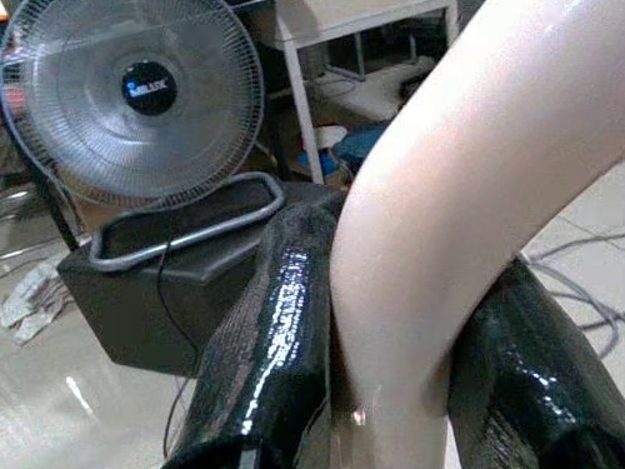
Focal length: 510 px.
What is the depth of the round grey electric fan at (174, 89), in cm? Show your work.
Physical size ~ 43.8 cm
Edges: (20, 144), (258, 60)
Size in the image = sqrt((258 - 20)**2 + (144 - 60)**2) = 252 px
Depth = focal length * physical size / size in the image = 510 * 43.8 / 252 = 88.6 cm
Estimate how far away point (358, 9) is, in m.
1.269
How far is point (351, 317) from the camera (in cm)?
6.9
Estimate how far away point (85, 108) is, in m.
0.853
